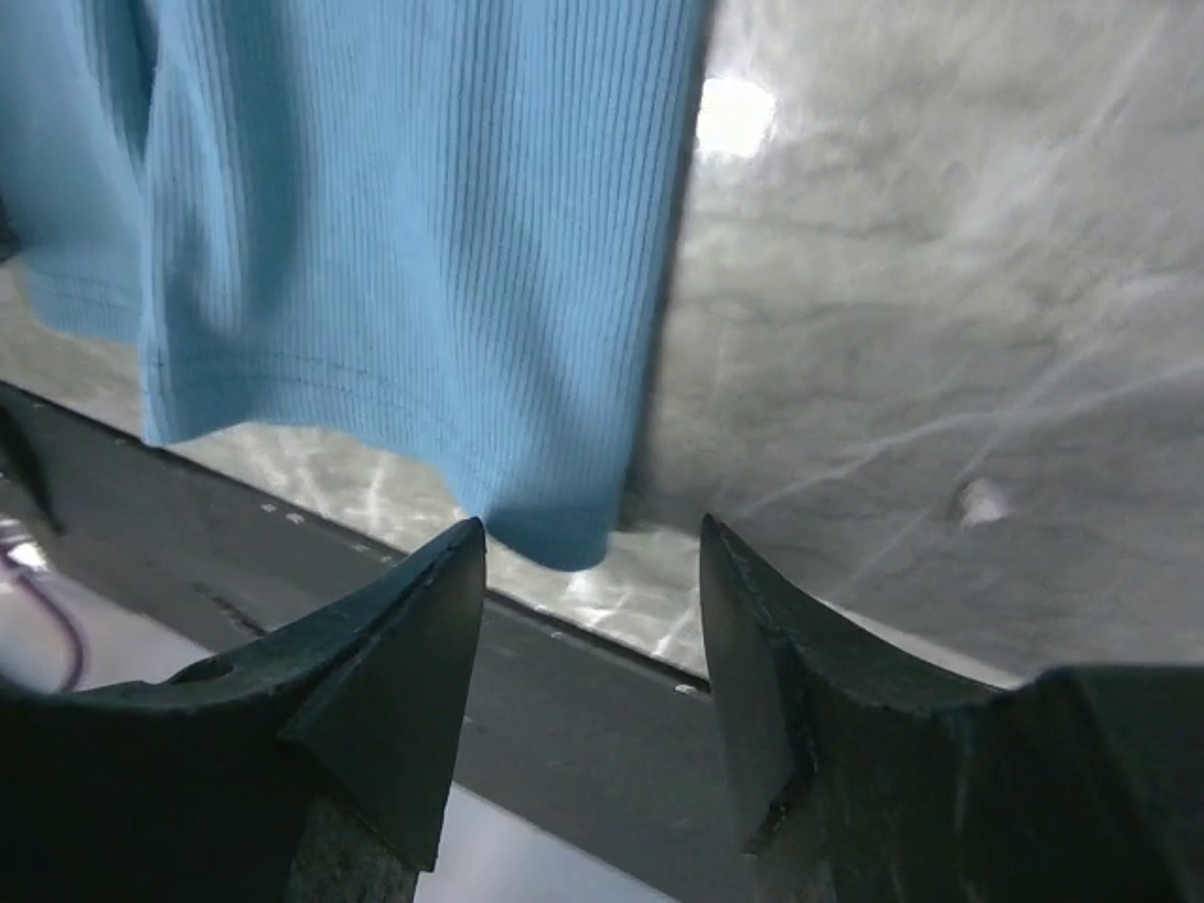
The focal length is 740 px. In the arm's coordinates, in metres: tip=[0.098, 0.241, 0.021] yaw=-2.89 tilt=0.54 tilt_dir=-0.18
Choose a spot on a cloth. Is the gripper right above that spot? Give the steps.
Cloth: at (379, 221)
Going straight down, the gripper lands at: (600, 528)
Gap right in the picture ≈ -0.051 m
Gap up in the picture ≈ 0.053 m
Picture right, in the arm's axes = (cos(yaw), sin(yaw)) = (cos(-2.89), sin(-2.89)) = (-0.969, -0.249)
Picture up, in the arm's axes = (-sin(yaw), cos(yaw)) = (0.249, -0.969)
Move = gap right · picture right + gap up · picture up = -0.051 · (-0.969, -0.249) + 0.053 · (0.249, -0.969) = (0.063, -0.039) m
Target = tip + move = (0.098, 0.241) + (0.063, -0.039) = (0.161, 0.202) m
Length of the move = √(0.063² + (-0.039)²) = 0.074 m
Lined up (within 0.02 m)? 0.074 ≥ 0.02, so no
